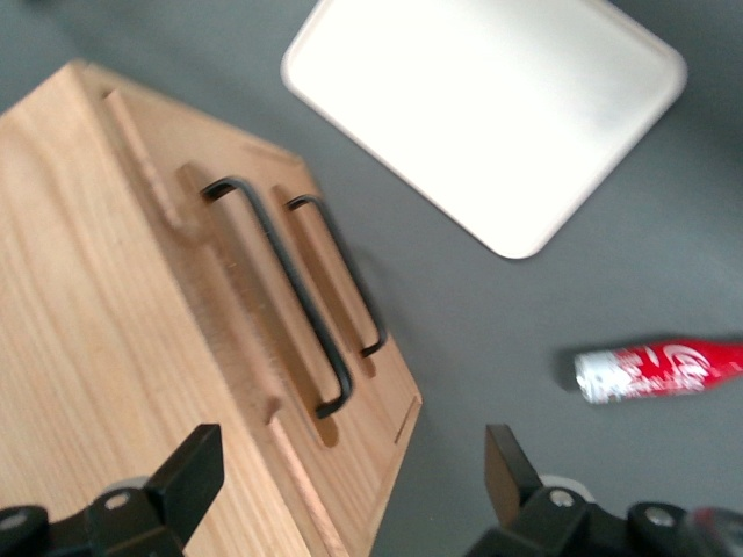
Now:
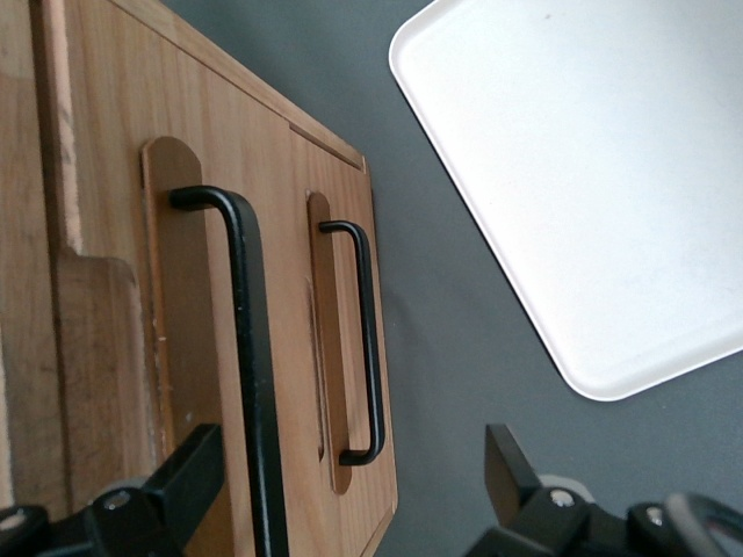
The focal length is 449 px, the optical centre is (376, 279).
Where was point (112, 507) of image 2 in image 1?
on the gripper
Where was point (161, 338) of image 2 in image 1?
[229, 272]
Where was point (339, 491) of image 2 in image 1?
[370, 375]
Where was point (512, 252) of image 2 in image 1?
[426, 181]
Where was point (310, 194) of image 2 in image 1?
[274, 186]
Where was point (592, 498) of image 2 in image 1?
[549, 327]
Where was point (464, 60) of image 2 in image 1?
[338, 62]
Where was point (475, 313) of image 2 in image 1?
[419, 235]
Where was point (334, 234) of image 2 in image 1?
[300, 208]
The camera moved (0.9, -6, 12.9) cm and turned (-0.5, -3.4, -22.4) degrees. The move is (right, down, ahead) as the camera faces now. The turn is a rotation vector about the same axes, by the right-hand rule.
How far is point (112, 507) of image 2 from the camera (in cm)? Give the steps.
Same point in image 1: it moves with the camera, so can't triangulate
Estimated depth: about 9.5 cm
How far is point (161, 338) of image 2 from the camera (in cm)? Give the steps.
Same point in image 1: (229, 272)
Lens distortion: small
Corrected for the turn = (229, 272) rotated by (0.5, 3.4, 22.4) degrees = (271, 219)
Shift in y = 219 - 338 = -119 px
Pixels from centre = 219 - 279 = -60 px
Depth = (focal length * move down - pixels from centre * move ahead) / shift = (449 * (-6) - (-60) * 12.9) / (-119) = (-2694 - (-774)) / (-119) = -1920 / (-119) = 16.1 cm
